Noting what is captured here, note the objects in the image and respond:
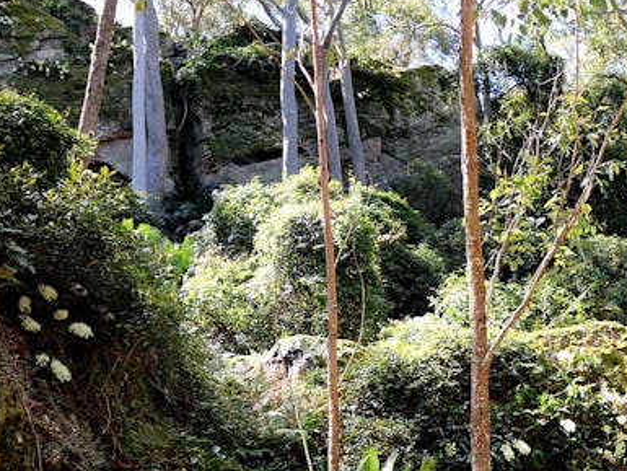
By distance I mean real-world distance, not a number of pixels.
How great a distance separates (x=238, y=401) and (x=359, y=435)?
812 mm

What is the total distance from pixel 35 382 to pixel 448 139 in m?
16.2

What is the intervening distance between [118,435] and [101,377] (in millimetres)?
328

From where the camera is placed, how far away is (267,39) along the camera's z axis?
18925mm

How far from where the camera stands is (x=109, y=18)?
33.0ft

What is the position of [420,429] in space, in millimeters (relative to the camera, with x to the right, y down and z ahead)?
(710, 1271, 5491)

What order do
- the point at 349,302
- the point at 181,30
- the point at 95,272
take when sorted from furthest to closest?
the point at 181,30, the point at 349,302, the point at 95,272

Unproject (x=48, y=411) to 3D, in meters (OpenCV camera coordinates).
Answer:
(-1.23, 0.82, 4.01)

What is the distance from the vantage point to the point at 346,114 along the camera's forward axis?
1836 centimetres

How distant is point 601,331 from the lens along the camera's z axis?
5656mm

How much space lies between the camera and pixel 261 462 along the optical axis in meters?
5.11

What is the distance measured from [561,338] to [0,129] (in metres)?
3.97

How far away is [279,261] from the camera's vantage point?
9115mm

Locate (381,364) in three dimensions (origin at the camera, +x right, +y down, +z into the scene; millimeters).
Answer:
(473, 880, 5734)

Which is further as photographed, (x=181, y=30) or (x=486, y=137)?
(x=181, y=30)

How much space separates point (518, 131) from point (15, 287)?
2.60 metres

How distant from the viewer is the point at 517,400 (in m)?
5.30

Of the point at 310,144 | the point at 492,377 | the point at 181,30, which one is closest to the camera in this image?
the point at 492,377

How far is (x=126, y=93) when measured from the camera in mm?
17216

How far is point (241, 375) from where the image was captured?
246 inches

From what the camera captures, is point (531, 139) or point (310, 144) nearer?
point (531, 139)

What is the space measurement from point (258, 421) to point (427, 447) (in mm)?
1108
